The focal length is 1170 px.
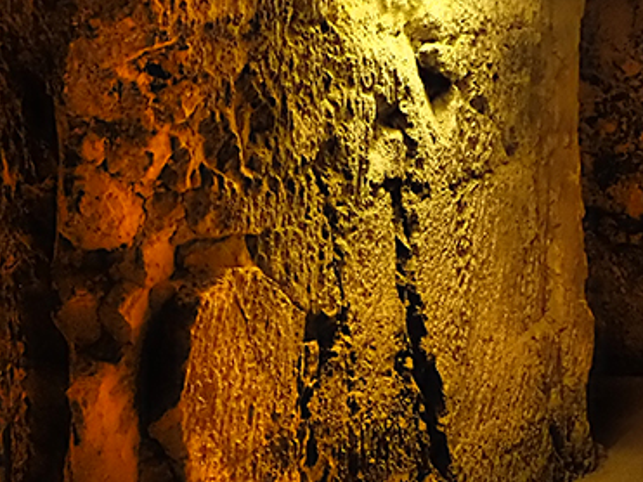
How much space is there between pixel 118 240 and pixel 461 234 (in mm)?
1285

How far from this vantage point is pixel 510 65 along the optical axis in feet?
12.9

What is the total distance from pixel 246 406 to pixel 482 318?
118 centimetres

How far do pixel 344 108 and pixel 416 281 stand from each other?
581mm

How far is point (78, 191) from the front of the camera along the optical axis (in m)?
2.70

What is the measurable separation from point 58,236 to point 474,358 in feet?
4.74

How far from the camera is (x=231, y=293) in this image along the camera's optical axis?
271 centimetres

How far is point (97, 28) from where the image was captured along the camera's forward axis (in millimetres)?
2680

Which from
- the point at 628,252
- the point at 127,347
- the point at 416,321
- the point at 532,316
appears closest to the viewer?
the point at 127,347

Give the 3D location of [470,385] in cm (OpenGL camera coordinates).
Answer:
(46, -45, -361)

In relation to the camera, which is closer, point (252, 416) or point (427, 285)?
point (252, 416)

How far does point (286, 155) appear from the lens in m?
2.88

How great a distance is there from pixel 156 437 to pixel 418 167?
3.88ft

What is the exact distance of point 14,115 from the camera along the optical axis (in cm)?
306

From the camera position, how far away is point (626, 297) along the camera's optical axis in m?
5.89

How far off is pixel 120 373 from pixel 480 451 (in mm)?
1431

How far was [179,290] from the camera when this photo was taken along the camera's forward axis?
2673 millimetres

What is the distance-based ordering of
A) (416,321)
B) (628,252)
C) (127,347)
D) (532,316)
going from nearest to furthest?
(127,347) < (416,321) < (532,316) < (628,252)

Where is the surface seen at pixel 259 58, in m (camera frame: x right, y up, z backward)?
(-0.15, 0.43, -2.81)

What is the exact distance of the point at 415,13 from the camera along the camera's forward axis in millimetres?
3388

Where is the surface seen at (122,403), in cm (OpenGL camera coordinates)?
(-45, -37, -267)

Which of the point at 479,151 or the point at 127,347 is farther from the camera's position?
the point at 479,151
